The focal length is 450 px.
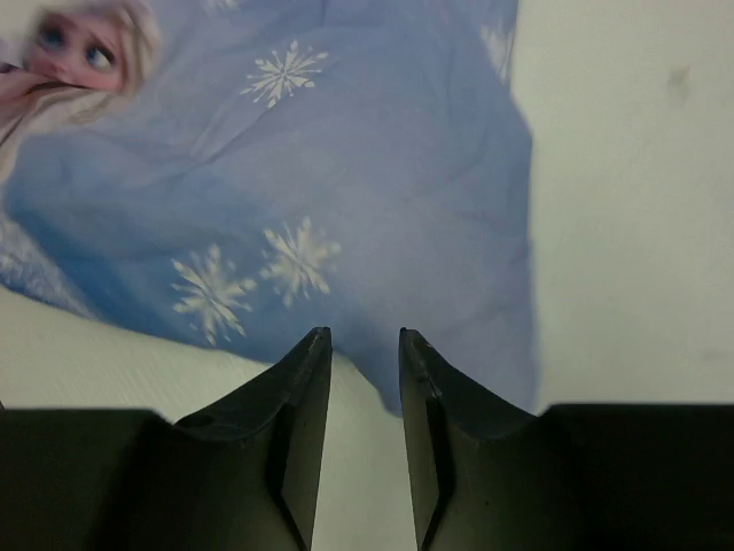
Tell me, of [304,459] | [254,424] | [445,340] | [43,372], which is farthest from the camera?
[43,372]

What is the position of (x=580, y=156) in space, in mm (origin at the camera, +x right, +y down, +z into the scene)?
(135, -72, 278)

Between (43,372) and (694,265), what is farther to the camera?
(43,372)

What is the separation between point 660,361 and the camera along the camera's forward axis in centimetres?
25.9

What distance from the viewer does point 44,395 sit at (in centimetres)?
28.7

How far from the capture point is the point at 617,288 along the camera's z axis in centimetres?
26.5

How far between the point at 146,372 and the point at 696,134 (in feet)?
1.224

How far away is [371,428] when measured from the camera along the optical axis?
265mm

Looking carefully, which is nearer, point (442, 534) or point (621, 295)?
point (442, 534)

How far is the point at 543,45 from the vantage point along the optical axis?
29.1cm

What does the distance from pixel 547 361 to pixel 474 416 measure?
0.684 feet

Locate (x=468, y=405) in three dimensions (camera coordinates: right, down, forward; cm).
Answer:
(1.9, 2.4, 8.2)

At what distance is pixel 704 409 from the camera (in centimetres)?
3.4

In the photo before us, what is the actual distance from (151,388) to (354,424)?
0.129m

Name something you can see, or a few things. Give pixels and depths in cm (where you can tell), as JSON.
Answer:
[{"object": "dinner table", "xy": [641, 172], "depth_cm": 27.4}, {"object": "placemat", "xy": [344, 207]}]

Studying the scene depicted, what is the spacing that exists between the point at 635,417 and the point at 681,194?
0.300 metres

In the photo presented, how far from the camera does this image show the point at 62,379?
11.31 inches

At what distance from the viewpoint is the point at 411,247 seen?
242 mm
